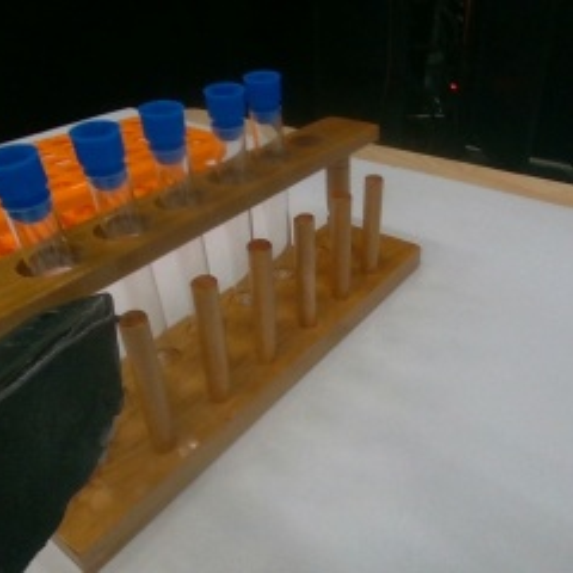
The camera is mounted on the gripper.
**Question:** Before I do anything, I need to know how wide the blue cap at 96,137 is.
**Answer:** roughly 1.5 cm

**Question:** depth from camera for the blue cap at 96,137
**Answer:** roughly 17.2 cm

